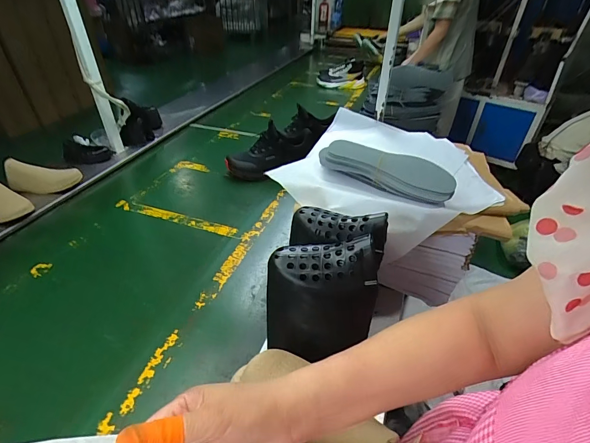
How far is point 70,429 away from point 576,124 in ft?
9.191

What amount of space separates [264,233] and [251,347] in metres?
0.347

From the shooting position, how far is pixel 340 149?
26.63 inches

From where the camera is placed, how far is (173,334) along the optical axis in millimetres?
669

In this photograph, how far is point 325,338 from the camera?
47.3 centimetres

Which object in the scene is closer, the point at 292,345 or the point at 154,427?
the point at 154,427

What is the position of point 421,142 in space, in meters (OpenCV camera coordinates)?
(0.312, -0.194, 0.861)

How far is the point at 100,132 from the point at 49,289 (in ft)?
2.411

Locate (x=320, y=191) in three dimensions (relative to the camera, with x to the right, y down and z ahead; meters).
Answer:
(0.048, -0.055, 0.650)

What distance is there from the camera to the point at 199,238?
0.916 m

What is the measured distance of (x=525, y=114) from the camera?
2378mm

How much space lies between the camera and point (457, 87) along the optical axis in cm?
232.2

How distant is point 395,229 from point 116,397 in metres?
0.564

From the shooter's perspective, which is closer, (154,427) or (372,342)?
(154,427)

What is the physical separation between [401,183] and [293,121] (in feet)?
2.532

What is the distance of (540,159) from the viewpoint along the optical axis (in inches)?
88.02

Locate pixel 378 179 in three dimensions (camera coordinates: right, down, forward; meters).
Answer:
(0.157, -0.079, 0.649)

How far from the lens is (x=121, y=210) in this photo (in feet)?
3.316

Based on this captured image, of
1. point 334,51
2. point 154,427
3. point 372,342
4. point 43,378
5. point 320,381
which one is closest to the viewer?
point 154,427

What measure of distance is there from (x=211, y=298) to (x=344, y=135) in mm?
520

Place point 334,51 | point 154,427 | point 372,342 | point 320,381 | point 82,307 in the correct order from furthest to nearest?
point 334,51 → point 82,307 → point 372,342 → point 320,381 → point 154,427

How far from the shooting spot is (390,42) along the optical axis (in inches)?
33.12
